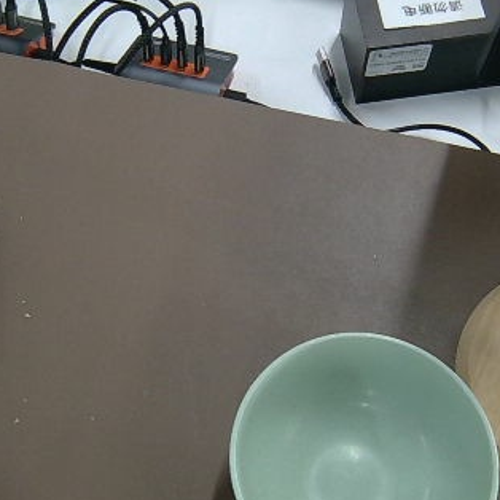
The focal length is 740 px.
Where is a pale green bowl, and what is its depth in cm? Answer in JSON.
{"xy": [367, 459], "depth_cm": 41.4}
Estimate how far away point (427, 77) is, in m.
0.613
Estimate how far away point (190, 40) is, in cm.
64.4
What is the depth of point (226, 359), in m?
0.452
